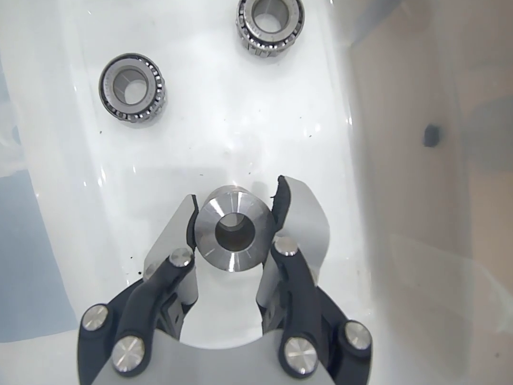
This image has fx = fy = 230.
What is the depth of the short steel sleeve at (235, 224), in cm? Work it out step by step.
Real span ~ 3.9 cm
Opposite edges: (220, 268), (248, 191)
Span in the image = sqrt((248 - 220)**2 + (268 - 191)**2) = 82 px
Depth = focal length * real span / span in the image = 230 * 3.9 / 82 = 10.9 cm
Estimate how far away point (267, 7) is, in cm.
12.6
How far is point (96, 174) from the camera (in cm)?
15.0
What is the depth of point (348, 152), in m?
0.146
